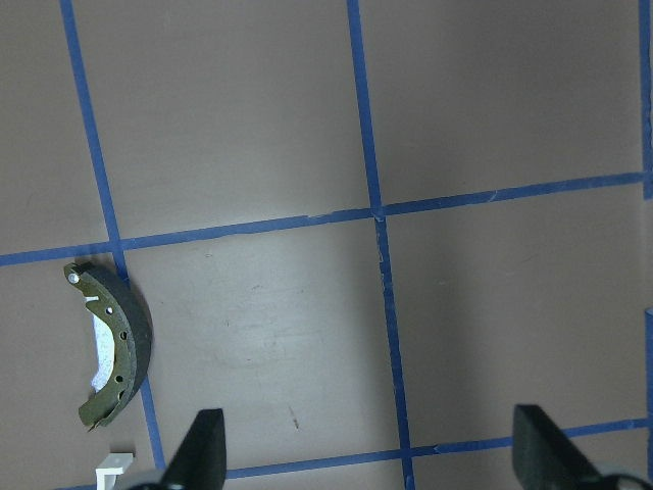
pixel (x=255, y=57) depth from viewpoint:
41cm.
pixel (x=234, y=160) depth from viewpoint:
42cm.
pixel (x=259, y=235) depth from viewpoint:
43cm.
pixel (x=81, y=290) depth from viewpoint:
42cm.
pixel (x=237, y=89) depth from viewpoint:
41cm.
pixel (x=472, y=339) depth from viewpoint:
45cm.
